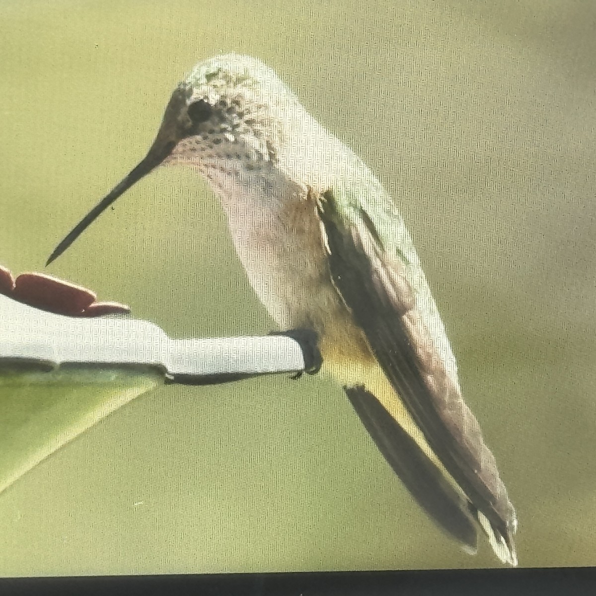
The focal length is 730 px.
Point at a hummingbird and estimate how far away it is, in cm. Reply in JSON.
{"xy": [336, 279], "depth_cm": 9.2}
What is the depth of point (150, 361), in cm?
8.4
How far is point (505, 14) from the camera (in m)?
0.095
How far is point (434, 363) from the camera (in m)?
0.094
